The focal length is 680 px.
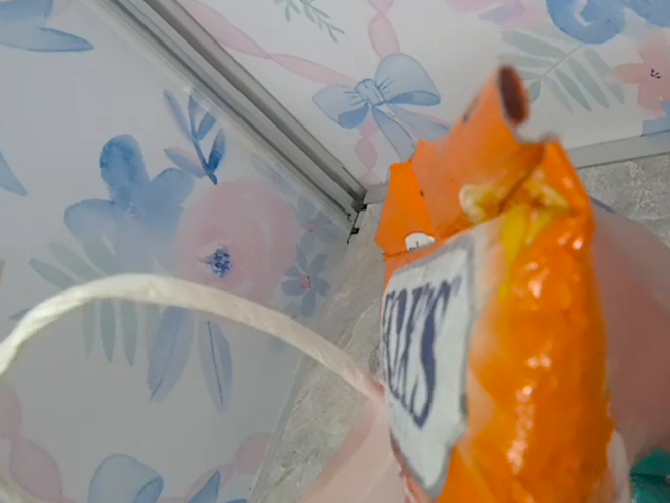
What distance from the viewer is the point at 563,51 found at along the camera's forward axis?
52.0 centimetres

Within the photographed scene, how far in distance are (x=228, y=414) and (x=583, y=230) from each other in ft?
2.156

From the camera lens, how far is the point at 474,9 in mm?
528

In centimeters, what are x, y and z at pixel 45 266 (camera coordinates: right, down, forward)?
(-21.2, 1.2, 61.1)

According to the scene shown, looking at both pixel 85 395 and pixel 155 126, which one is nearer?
pixel 85 395

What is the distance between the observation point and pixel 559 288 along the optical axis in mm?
73

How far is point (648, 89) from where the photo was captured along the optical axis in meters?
0.508

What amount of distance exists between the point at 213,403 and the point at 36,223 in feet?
0.683

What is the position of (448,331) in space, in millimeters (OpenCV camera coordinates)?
(15, 10, 85)

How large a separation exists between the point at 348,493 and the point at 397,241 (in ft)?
0.353

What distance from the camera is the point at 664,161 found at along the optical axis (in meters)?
0.497

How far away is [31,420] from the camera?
591 millimetres

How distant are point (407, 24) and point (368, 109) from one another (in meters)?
0.124

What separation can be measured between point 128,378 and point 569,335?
1.994 ft

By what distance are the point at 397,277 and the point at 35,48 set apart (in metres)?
0.585

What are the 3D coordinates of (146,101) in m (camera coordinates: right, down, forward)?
(-0.155, -0.124, 0.678)

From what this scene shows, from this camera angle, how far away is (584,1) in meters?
0.476

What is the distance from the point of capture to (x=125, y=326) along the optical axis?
64.6 centimetres

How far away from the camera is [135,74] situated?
0.675 metres
